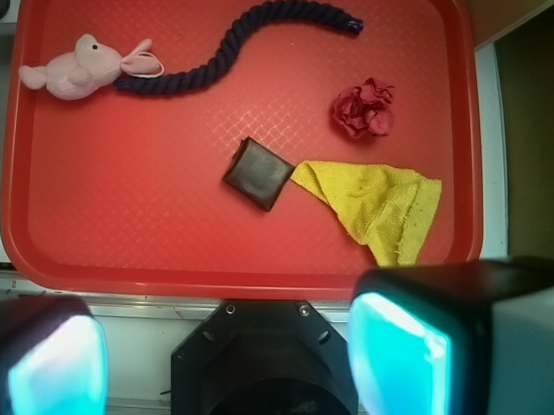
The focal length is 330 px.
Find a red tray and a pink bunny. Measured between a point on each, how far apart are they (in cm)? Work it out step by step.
Red tray: at (125, 231), depth ~ 26.7 cm
Pink bunny: at (85, 65), depth ~ 25.0 cm
Offset across the image ~ 13.3 cm
Depth offset = 26.7 - 25.0 = 1.7 cm
Straight-line distance = sqrt(offset across the image**2 + depth offset**2) = sqrt(13.3**2 + 1.7**2) = 13.4 cm
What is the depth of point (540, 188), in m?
0.25
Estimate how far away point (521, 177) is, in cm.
26.7
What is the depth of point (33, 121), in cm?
27.4
